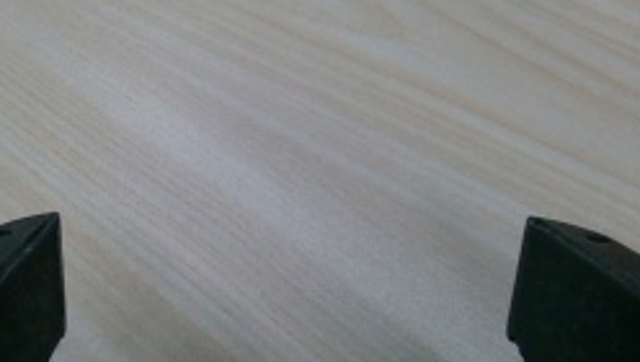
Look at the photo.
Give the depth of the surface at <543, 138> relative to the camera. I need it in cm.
It's about 15.9 cm away.
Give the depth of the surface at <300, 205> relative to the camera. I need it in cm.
It's about 14.4 cm away.
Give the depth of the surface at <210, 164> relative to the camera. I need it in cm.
It's about 14.8 cm away.
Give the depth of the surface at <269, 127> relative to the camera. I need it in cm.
It's about 15.5 cm away.
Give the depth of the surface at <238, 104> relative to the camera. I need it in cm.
It's about 15.8 cm away.
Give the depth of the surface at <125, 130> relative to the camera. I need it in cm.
It's about 15.1 cm away.
